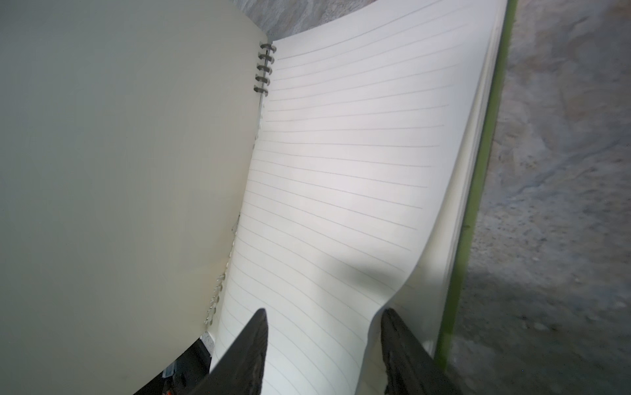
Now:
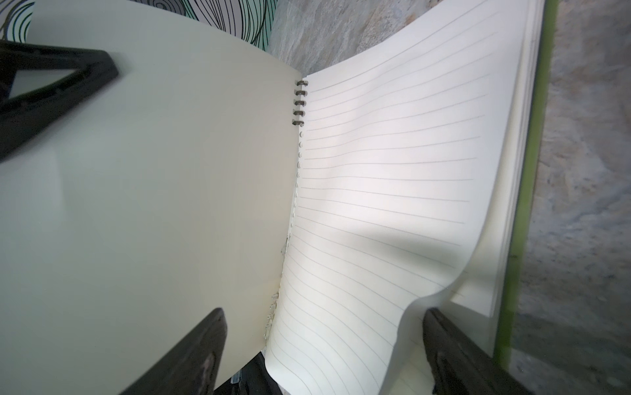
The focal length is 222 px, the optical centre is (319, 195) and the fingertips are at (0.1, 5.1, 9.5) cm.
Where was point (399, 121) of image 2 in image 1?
[367, 102]
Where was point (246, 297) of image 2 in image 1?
[190, 277]
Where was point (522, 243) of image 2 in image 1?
[474, 214]
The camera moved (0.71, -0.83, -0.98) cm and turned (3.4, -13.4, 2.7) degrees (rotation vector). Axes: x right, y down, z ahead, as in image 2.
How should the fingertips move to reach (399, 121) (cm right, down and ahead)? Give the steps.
In image 1: (367, 102)
Lens distortion: small, but non-square pixels can throw off triangulation
Depth: about 13.8 cm
Right of the camera: about 4.9 cm
Down from the camera: about -4.3 cm
From the fingertips = (right, down, depth) - fingertips = (4.9, -4.3, 13.8) - (0.1, 5.1, 9.5) = (4.8, -9.4, 4.3) cm
Between the fingers? no
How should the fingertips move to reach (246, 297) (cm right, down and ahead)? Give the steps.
In image 1: (190, 277)
Lens distortion: small
Corrected for the turn = (190, 277) rotated by (-3.4, 13.4, -2.7) degrees = (254, 288)
Parallax in y = 288 - 297 = -9 px, too small to triangulate
Depth: about 20.0 cm
Right of the camera: about -6.7 cm
Down from the camera: about 8.5 cm
From the fingertips = (right, down, depth) - fingertips = (-6.7, 8.5, 20.0) - (0.1, 5.1, 9.5) = (-6.8, 3.4, 10.5) cm
Between the fingers? no
